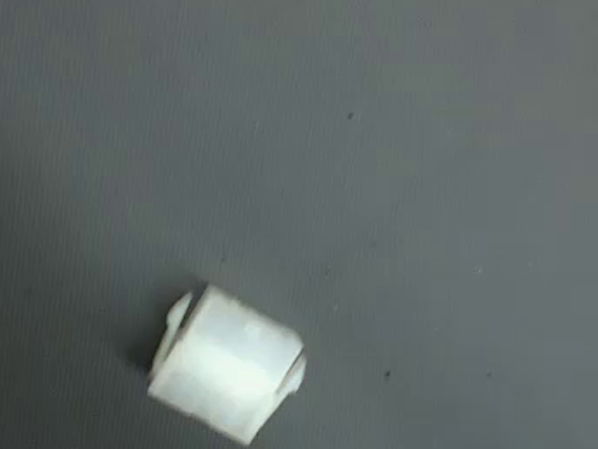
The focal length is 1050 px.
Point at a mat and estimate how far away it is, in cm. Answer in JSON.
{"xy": [432, 77], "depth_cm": 21.8}
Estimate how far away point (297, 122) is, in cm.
21.8
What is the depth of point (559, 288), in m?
0.233
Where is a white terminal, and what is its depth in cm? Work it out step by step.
Position in the image: (227, 364)
Edge pixels: (163, 331), (285, 400)
Span in pixels = √((285 - 163)² + (400 - 331)²) = 140 px
Physical span ≈ 3.0 cm
Distance = focal length · physical span / span in pixels = 1050 · 3.0 / 140 = 22.5 cm
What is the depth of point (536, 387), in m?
0.239
